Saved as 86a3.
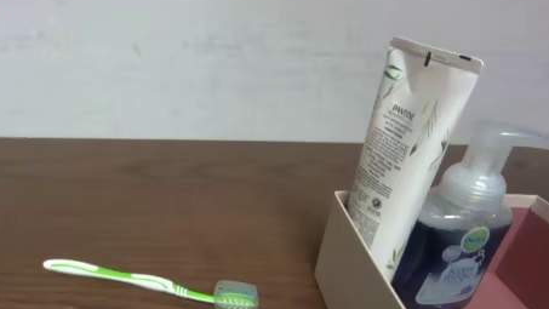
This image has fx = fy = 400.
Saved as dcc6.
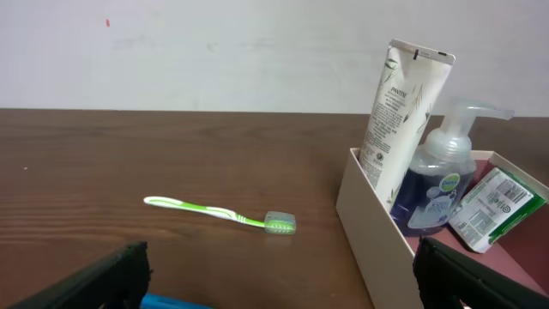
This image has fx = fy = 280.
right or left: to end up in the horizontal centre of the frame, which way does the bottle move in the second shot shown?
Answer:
left
